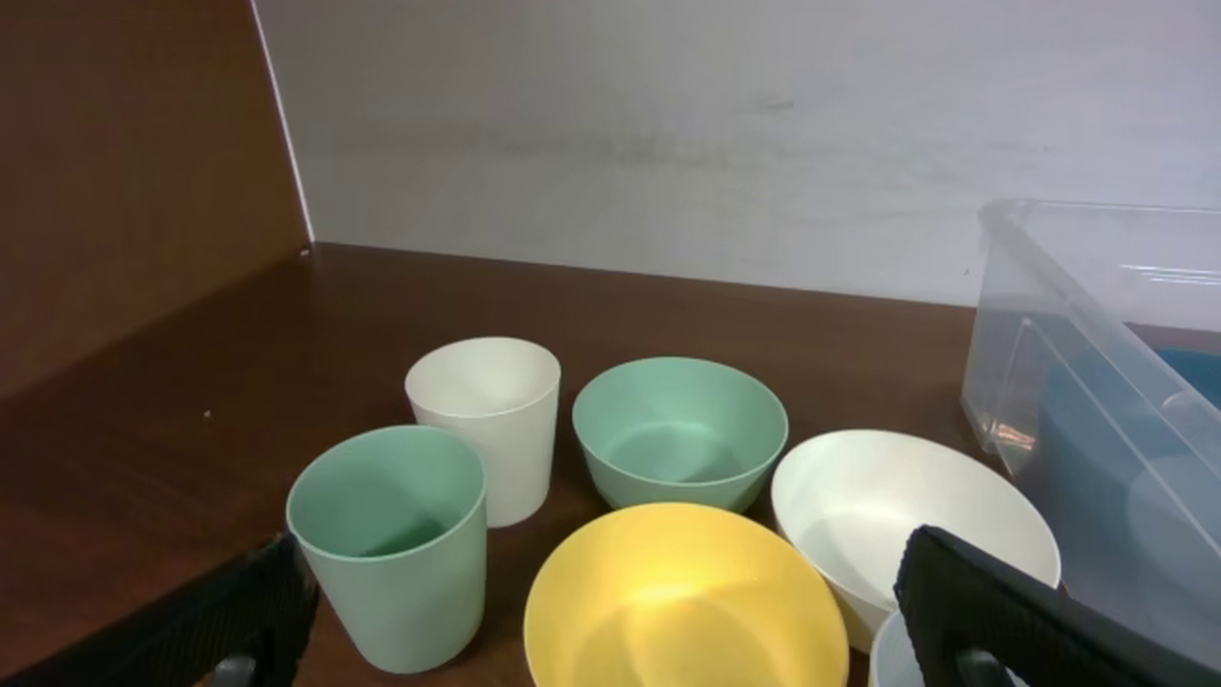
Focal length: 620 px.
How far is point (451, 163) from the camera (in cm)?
64.7
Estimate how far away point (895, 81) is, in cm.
51.1
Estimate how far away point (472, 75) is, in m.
0.601
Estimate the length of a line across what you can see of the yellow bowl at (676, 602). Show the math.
Real span ≈ 11.9 cm
Edges: (529, 595), (830, 595)
Span in the image = 830 − 529 = 301 px
